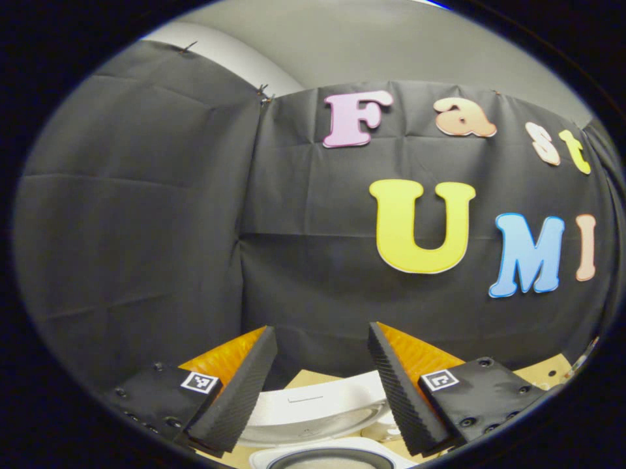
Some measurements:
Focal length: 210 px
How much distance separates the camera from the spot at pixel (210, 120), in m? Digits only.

0.654

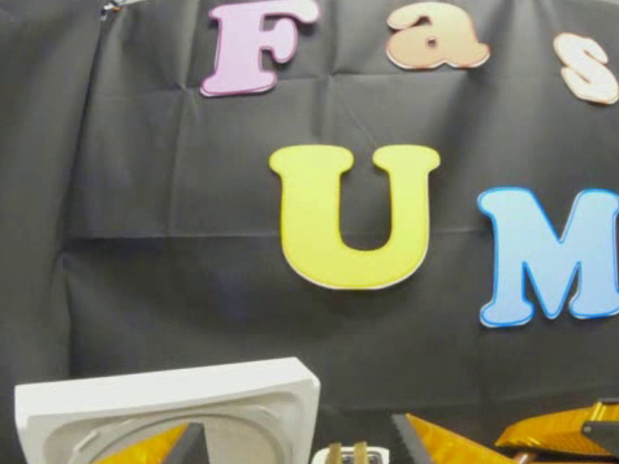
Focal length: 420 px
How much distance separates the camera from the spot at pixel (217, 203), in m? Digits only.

0.909

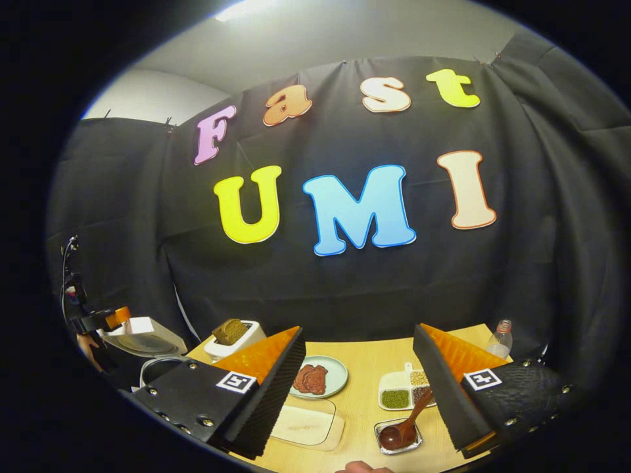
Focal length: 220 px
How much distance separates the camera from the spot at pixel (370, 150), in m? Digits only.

0.651

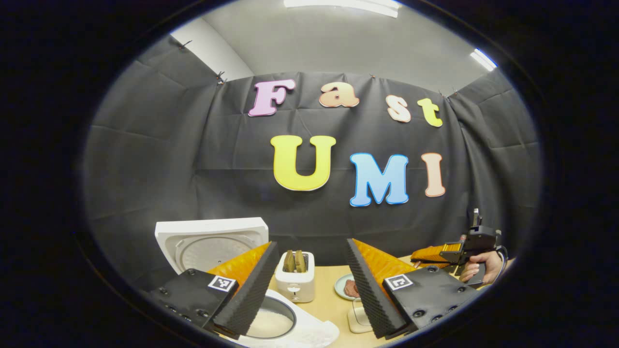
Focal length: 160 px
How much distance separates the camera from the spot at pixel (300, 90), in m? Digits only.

0.922

